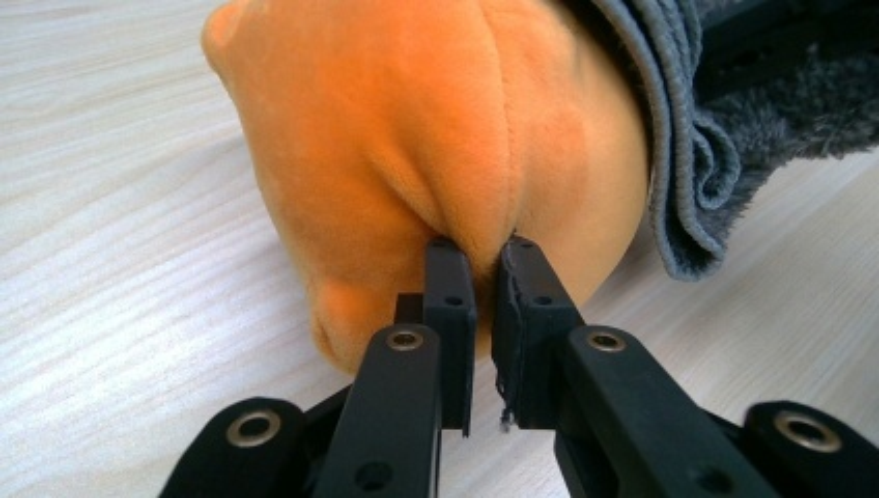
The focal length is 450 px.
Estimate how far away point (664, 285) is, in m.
0.203
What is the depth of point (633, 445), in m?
0.052
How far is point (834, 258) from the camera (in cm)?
22.7
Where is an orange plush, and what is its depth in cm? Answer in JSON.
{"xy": [440, 115], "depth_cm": 9.2}
